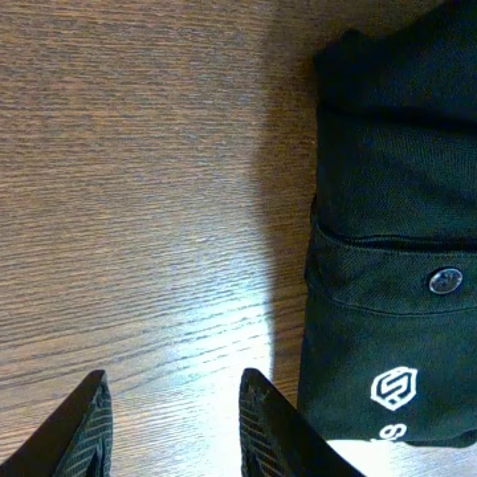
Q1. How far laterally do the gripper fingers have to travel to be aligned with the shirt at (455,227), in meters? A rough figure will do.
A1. Right: 0.11 meters.

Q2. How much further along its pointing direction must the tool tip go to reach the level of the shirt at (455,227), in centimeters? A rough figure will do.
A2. Approx. 8 centimeters.

